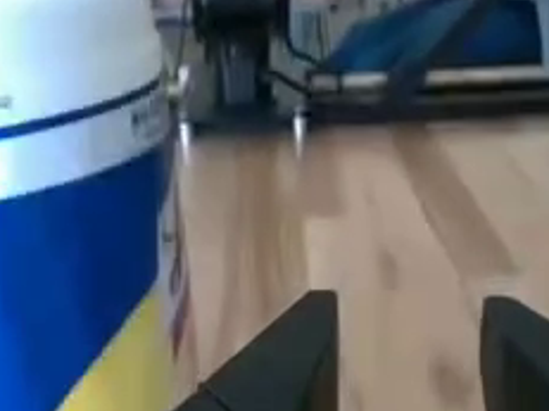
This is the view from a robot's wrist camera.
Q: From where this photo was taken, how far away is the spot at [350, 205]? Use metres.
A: About 0.615 metres.
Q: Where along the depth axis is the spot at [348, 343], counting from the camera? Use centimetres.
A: I'd say 44.2 centimetres.
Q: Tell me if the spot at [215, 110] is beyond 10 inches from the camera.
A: Yes.
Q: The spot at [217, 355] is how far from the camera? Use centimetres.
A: Around 44.0 centimetres.
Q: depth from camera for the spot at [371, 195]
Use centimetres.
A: The spot at [371, 195] sits about 62.8 centimetres away.
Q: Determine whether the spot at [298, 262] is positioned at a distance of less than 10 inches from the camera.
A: No.
